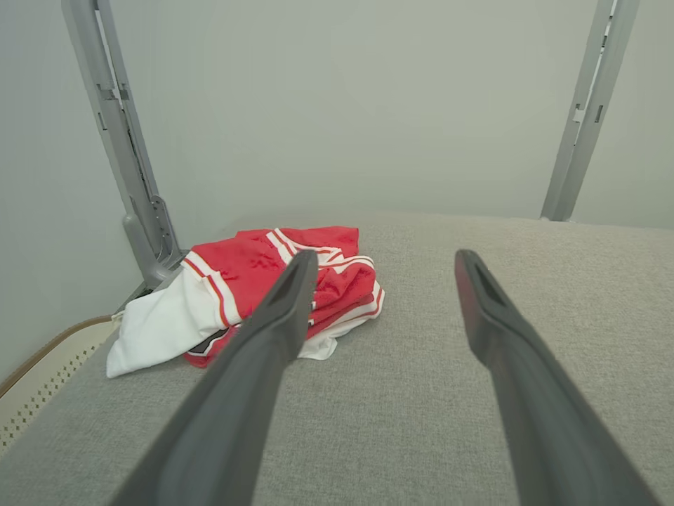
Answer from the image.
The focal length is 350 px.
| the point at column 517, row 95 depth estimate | 65.7 cm |
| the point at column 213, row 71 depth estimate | 74.8 cm |
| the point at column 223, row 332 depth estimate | 28.6 cm |
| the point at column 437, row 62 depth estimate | 65.8 cm |
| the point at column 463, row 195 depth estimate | 78.3 cm |
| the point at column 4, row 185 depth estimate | 53.0 cm |
